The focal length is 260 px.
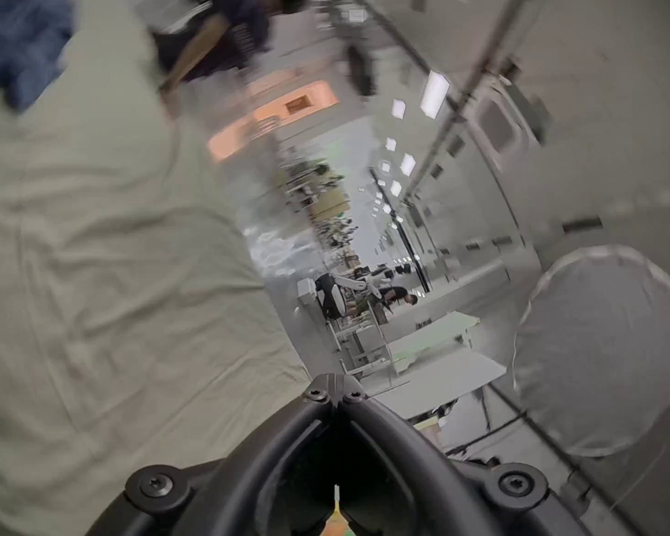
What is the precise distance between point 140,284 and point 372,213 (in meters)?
7.180

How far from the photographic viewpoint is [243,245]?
86.4cm

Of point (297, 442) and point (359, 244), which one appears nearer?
point (297, 442)

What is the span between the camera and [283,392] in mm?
778

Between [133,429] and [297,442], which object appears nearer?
[297,442]

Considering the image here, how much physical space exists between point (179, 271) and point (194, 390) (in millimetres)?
228

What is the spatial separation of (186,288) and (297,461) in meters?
0.491

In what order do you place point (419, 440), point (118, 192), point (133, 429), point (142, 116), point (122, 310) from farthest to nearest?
point (142, 116), point (118, 192), point (122, 310), point (133, 429), point (419, 440)

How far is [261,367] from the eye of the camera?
0.693 meters

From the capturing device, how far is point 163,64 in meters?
0.487

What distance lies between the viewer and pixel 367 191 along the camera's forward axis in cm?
723.6

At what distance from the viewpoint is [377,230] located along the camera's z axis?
23.633ft

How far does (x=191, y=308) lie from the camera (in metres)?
0.466

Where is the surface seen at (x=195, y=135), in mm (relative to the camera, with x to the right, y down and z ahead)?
(-425, -399, 654)

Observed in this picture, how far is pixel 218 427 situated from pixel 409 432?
48.5 centimetres

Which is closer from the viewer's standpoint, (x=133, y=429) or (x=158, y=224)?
(x=133, y=429)

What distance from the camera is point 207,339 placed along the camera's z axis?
488 mm

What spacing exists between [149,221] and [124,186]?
8.2 cm

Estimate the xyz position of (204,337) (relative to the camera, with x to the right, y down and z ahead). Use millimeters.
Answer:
(-266, 142, 477)

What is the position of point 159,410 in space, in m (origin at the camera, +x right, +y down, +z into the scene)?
(-0.258, 0.209, 0.290)

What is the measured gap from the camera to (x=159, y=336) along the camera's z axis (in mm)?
350

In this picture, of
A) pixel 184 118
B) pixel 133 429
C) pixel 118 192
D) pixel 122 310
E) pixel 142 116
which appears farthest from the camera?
pixel 184 118

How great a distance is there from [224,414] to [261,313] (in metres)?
0.415
